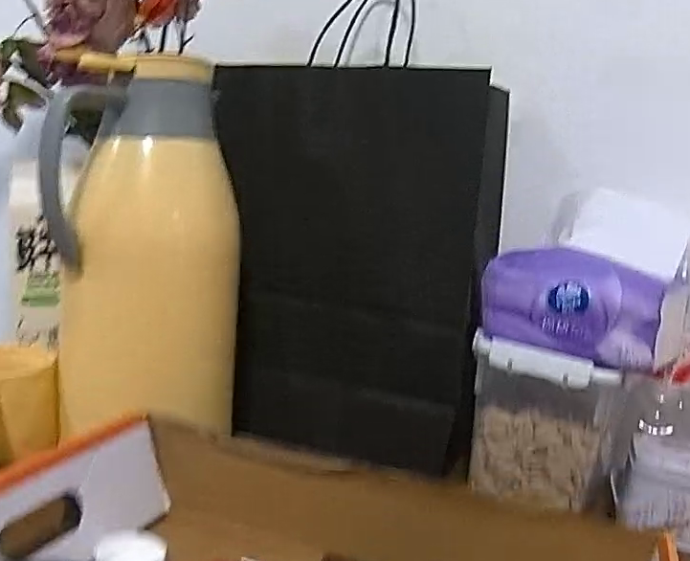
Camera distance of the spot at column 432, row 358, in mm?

Looks like 547mm.

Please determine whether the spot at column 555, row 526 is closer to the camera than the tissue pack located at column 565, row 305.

Yes.

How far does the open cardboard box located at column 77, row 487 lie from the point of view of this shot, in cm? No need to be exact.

It's 37cm away.

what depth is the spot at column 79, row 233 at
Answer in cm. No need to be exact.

It's about 47cm away.

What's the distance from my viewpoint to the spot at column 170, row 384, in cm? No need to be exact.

It's about 49cm away.

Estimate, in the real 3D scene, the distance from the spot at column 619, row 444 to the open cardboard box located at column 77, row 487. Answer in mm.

My estimate is 396mm.

